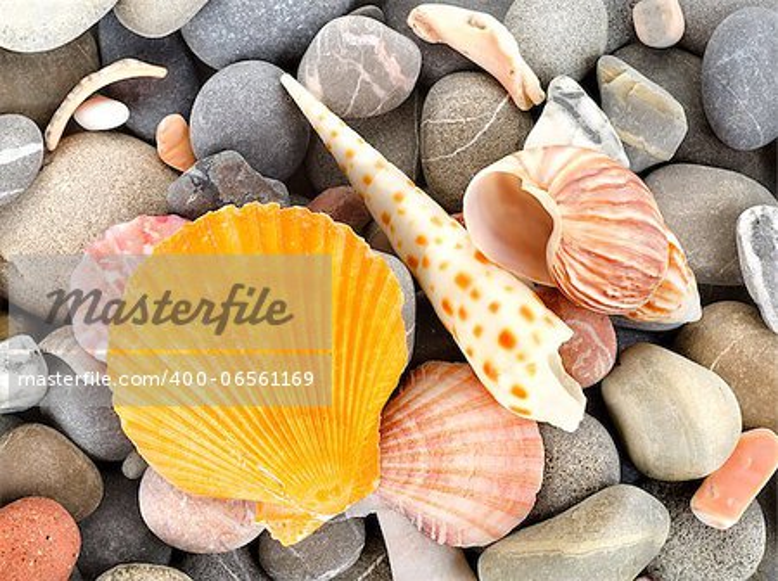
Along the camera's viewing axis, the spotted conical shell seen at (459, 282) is 402 mm out.
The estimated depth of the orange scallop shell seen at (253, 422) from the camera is 389 mm.
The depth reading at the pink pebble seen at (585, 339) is 408 mm.
